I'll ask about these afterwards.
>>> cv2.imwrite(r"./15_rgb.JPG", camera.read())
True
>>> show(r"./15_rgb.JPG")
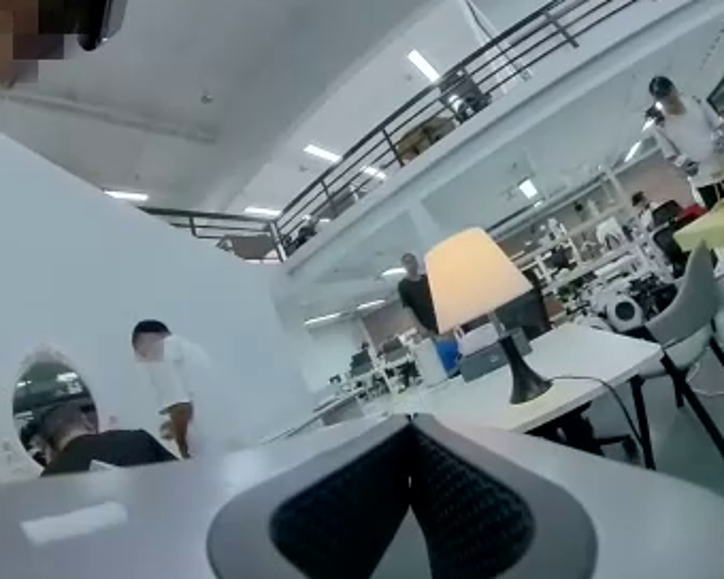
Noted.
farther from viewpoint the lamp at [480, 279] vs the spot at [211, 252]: the spot at [211, 252]
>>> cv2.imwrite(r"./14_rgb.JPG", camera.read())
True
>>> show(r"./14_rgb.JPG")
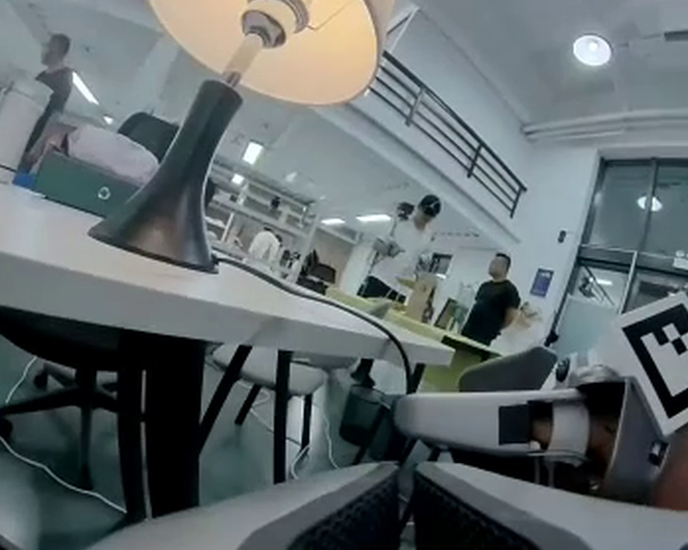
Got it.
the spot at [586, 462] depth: 0.10 metres
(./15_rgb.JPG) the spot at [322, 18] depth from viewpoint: 3.70 metres
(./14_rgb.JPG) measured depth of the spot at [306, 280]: 3.33 metres
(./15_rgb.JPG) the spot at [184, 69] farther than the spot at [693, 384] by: 2.86 metres
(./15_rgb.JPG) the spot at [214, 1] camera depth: 3.18 metres
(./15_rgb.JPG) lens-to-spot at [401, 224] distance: 4.22 metres
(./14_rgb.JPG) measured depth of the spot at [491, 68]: 3.98 metres
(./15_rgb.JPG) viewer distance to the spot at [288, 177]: 6.64 metres
